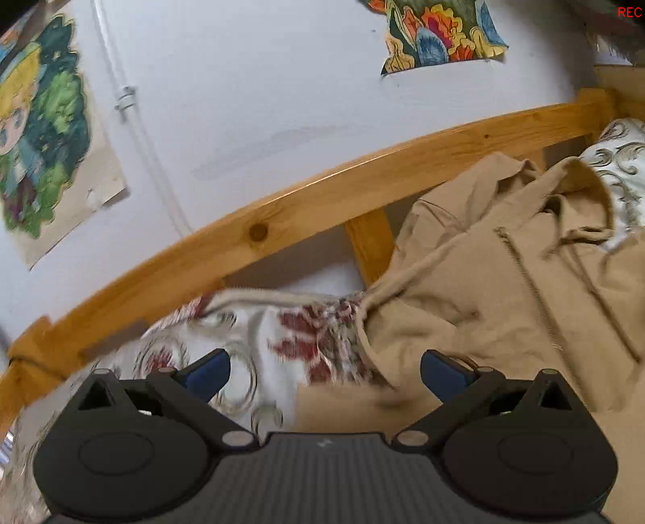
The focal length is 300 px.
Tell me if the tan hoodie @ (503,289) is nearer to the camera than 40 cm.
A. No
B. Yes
B.
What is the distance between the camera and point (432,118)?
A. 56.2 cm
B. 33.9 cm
B.
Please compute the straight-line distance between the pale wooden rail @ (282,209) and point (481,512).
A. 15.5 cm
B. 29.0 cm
B.
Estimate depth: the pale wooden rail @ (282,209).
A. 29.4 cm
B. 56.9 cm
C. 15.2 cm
A.
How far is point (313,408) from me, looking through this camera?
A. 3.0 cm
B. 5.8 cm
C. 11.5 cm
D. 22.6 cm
D.
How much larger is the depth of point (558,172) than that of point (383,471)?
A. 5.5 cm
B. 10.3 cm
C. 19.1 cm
C.
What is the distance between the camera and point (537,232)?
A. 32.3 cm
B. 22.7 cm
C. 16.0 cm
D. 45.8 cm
B.
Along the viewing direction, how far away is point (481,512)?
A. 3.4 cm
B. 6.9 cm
A.
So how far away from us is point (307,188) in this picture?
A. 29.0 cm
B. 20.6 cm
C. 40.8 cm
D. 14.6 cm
A.
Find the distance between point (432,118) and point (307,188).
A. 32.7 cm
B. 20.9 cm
B.
